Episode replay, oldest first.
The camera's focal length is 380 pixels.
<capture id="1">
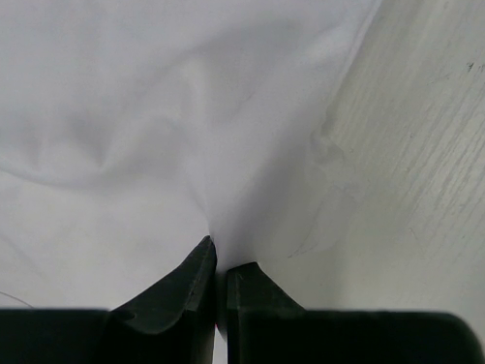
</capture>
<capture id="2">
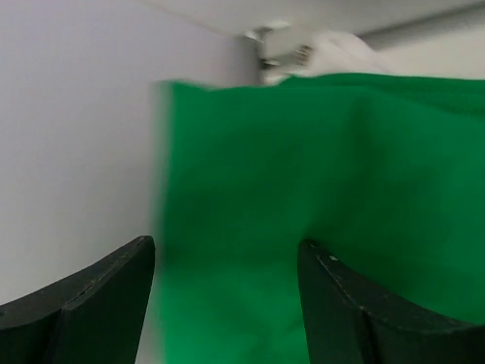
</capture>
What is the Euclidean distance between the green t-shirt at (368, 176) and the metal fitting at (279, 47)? Somewhere around 18.4 centimeters.
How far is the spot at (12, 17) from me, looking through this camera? 18.5 centimeters or so.
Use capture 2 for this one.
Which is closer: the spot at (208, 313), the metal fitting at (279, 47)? It's the spot at (208, 313).
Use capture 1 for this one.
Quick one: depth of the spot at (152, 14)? Around 16.4 centimeters.
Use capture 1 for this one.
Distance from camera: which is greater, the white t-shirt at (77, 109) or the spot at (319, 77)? The more distant is the white t-shirt at (77, 109).
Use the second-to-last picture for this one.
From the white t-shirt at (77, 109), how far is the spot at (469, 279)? That's roughly 20.5 centimeters.
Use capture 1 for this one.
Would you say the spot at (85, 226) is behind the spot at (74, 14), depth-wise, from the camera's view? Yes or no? yes
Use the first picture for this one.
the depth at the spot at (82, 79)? Estimated at 18.3 centimeters.
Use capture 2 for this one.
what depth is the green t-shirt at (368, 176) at Roughly 13.3 centimeters.
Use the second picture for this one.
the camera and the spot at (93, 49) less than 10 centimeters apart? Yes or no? no
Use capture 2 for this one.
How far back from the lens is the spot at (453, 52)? About 20.8 centimeters from the camera.
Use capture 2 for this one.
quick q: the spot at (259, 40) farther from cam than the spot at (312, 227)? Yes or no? yes
